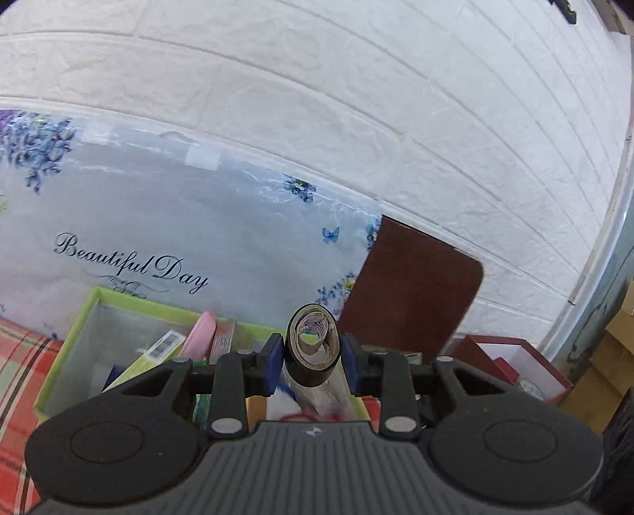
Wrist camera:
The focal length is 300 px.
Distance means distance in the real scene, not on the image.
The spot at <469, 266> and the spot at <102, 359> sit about four hundred seventy-seven millimetres from each other.
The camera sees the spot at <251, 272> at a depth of two hundred eighty-four millimetres.
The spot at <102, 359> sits two hundred fifty-seven millimetres from the camera.
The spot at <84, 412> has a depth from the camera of fifty-two millimetres.
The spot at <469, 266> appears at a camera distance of three hundred sixty-six millimetres.
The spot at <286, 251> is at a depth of two hundred eighty-four millimetres.
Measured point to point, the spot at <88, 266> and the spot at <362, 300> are three hundred five millimetres apart.
